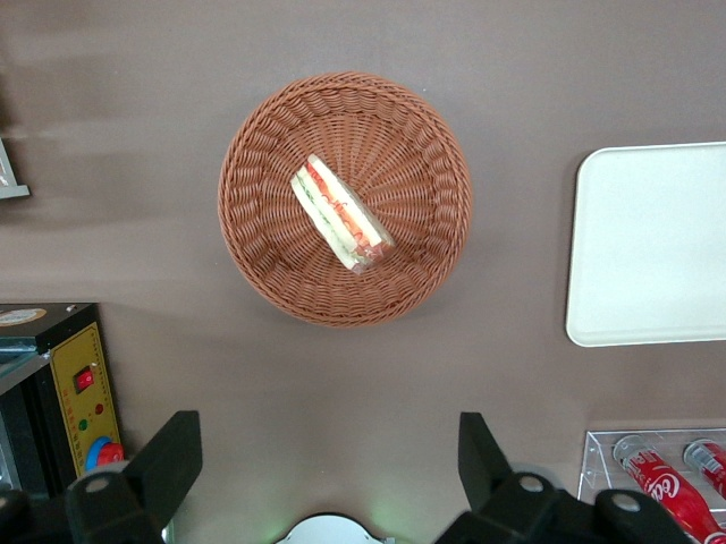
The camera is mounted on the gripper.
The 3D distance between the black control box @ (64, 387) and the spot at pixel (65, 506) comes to fifty-two centimetres.
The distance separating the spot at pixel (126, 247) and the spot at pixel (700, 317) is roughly seventy-eight centimetres.
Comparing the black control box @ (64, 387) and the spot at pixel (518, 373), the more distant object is the spot at pixel (518, 373).
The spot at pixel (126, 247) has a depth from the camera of fifty-eight centimetres.
